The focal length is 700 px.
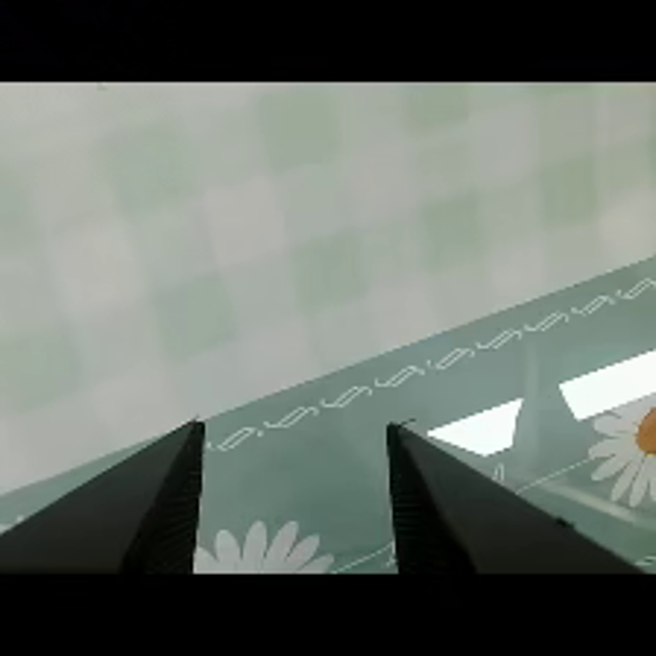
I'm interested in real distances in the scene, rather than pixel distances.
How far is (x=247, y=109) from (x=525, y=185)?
0.563ft

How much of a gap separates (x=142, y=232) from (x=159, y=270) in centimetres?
2.1

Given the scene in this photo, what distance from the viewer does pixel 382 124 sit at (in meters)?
0.372

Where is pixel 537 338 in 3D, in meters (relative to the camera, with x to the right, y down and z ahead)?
(0.147, -0.001, 0.448)

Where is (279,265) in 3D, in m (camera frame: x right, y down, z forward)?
(-0.014, -0.040, 0.376)

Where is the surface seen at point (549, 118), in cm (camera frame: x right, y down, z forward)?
(14.0, -12.7, 40.3)

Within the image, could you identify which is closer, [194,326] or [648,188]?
[194,326]

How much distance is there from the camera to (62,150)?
326 millimetres

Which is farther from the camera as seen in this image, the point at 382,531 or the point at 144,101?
the point at 382,531

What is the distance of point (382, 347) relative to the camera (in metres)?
0.411

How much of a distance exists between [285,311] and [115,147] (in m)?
0.121

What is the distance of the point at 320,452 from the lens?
0.417 meters

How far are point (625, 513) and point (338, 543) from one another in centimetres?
23.2

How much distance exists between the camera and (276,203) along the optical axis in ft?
1.200

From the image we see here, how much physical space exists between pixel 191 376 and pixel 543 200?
230mm

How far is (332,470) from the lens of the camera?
0.424 metres

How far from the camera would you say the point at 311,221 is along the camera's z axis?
375mm

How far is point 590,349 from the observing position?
465 mm

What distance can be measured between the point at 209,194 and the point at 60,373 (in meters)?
0.117

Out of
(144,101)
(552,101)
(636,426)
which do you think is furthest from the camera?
(636,426)

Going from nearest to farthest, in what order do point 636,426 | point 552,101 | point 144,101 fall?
point 144,101 → point 552,101 → point 636,426

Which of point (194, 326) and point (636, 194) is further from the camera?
point (636, 194)

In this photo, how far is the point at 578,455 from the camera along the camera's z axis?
0.489 meters
